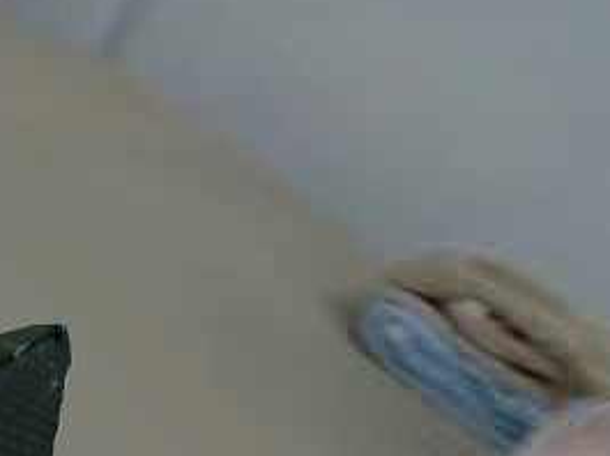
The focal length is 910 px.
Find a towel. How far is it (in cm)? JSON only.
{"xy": [403, 337], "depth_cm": 54.4}
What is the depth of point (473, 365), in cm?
54.1
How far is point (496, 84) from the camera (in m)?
0.81
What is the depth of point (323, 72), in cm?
85.0
